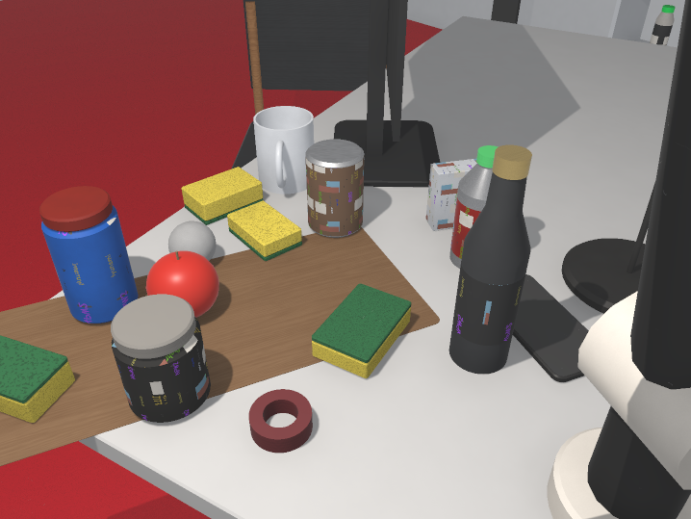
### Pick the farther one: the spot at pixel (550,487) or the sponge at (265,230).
The sponge at (265,230).

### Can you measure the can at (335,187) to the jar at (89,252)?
296 mm.

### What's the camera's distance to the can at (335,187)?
770 mm.

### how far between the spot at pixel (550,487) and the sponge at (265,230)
446 mm.

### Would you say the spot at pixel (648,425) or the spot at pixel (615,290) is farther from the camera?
The spot at pixel (615,290).

